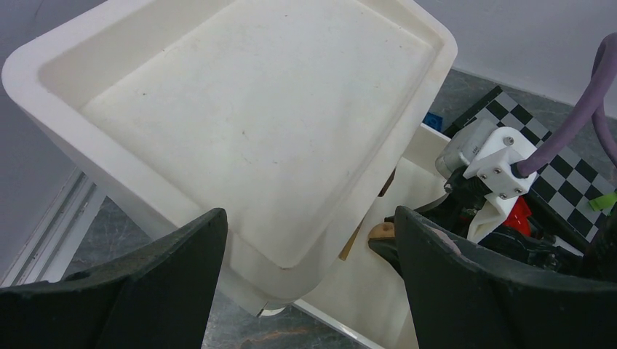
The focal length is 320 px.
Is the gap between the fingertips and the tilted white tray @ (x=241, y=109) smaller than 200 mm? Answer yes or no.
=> yes
